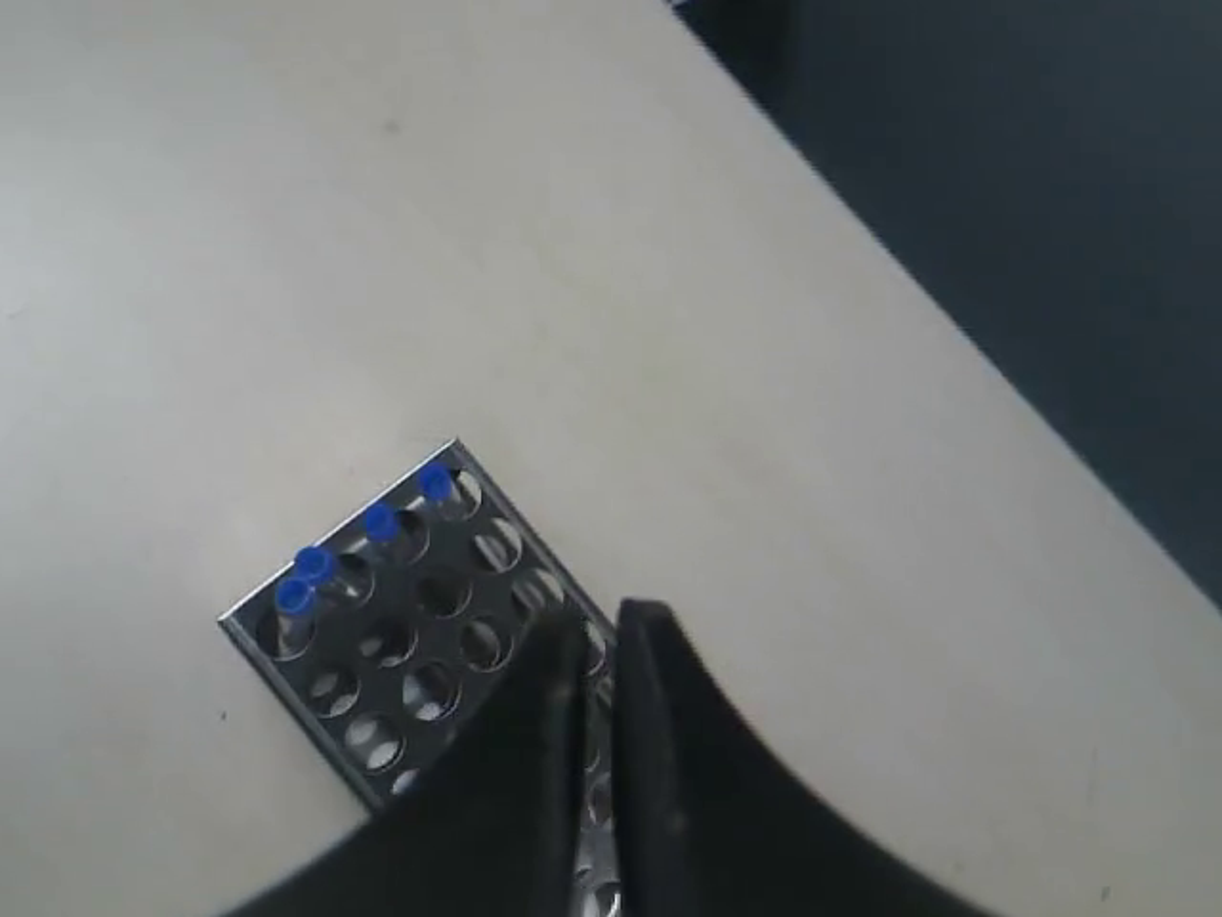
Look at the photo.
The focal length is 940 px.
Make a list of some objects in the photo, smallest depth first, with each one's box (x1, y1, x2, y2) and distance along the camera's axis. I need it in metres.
1. blue capped tube: [275, 577, 317, 657]; 0.331 m
2. blue capped tube: [416, 462, 454, 504]; 0.343 m
3. blue capped tube: [292, 546, 370, 606]; 0.351 m
4. blue capped tube: [363, 502, 428, 565]; 0.361 m

